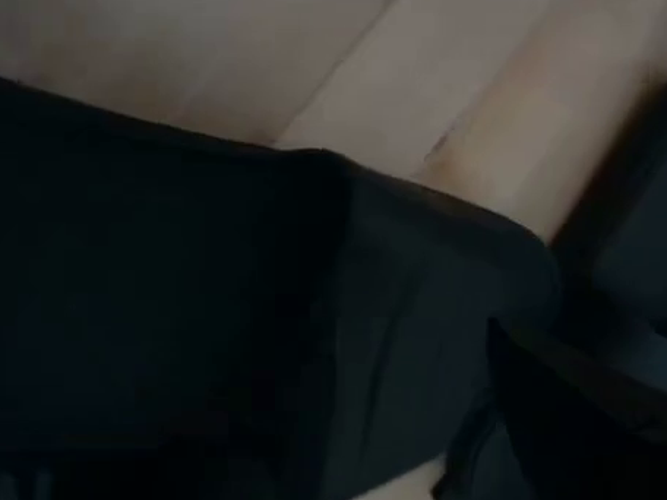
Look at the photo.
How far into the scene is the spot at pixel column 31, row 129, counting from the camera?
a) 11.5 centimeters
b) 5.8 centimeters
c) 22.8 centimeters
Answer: a) 11.5 centimeters
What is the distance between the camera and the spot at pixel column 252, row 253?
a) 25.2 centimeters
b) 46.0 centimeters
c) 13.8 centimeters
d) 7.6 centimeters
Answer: c) 13.8 centimeters
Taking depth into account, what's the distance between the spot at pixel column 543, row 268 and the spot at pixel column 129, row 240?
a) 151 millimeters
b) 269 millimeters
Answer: a) 151 millimeters
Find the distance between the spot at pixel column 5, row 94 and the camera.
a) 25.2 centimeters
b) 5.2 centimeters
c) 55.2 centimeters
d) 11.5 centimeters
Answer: d) 11.5 centimeters
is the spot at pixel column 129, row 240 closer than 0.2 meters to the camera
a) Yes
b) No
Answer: a) Yes
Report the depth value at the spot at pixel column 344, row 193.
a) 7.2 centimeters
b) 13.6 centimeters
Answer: b) 13.6 centimeters
